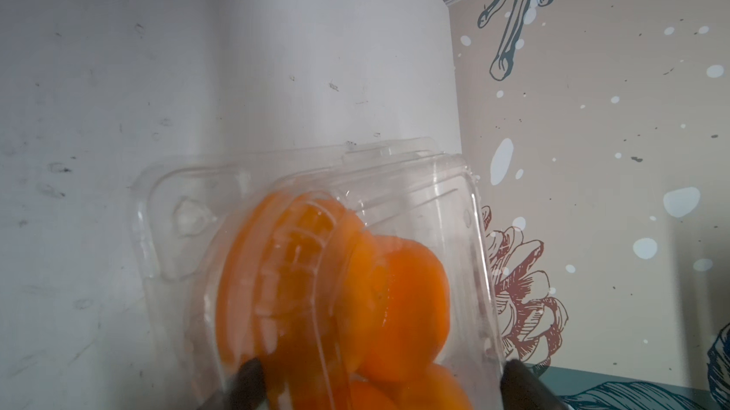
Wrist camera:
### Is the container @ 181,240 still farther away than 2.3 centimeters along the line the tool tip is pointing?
Yes.

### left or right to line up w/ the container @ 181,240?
It's left for the container @ 181,240.

